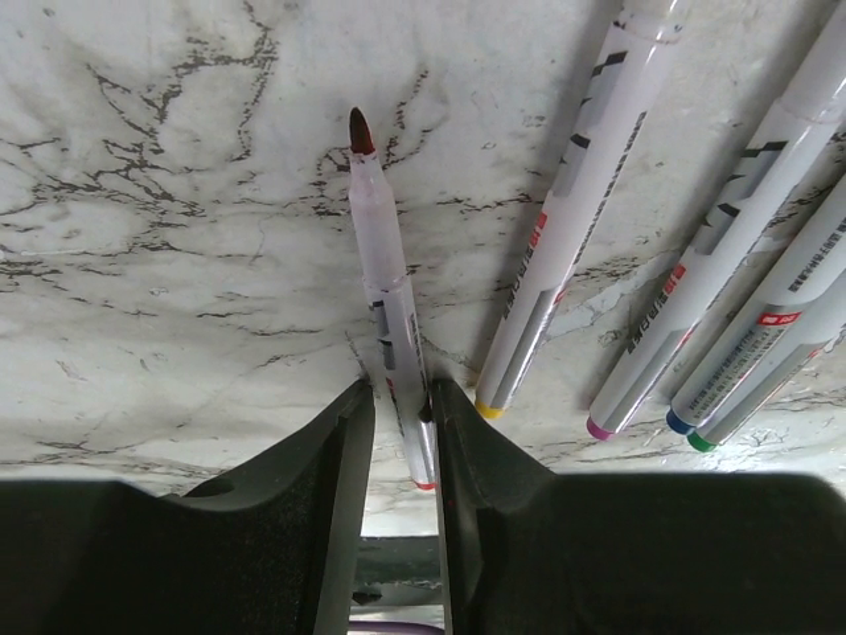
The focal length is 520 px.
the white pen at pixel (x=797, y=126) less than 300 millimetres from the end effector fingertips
yes

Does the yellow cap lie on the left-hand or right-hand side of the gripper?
right

